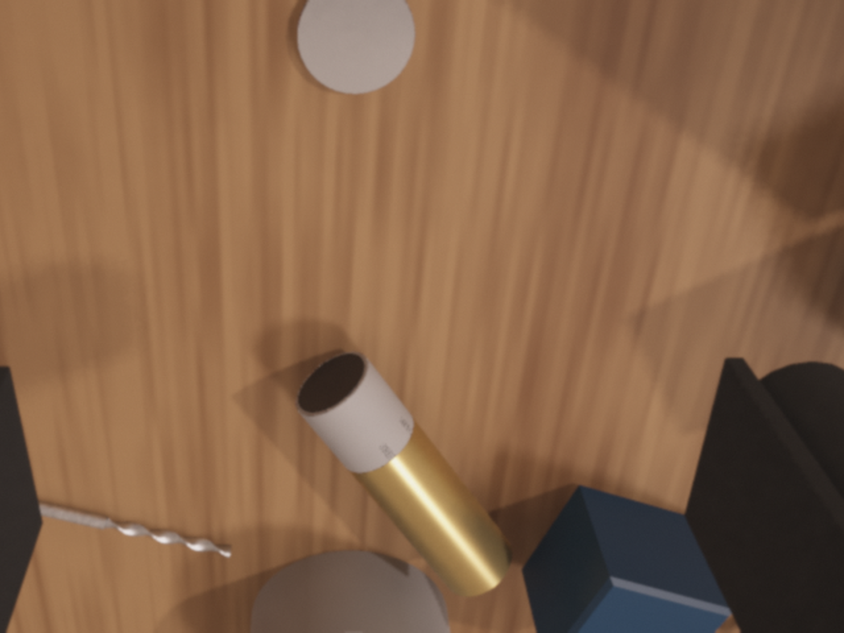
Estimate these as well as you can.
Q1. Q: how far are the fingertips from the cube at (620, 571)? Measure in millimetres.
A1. The cube at (620, 571) sits 121 mm from the gripper's fingertips.

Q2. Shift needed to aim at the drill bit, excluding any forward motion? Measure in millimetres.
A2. Relative to where the gripper currently aims, the drill bit lies 50 mm left and 97 mm down.

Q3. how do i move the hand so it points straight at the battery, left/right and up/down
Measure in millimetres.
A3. For a straight-on approach to the battery, shift the end effector 14 mm right and 65 mm down.

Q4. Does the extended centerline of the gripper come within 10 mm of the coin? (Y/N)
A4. N

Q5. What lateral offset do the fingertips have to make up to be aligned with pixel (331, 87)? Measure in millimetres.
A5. With respect to the gripper tips, the lateral displacement of pixel (331, 87) is 2 mm left.

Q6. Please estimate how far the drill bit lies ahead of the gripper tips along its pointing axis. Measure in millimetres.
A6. Counting only the direction the gripper points, the drill bit is ahead of the jaw tips by 88 mm.

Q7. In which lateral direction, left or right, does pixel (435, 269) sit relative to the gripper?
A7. To grasp pixel (435, 269), the jaws have to slide right.

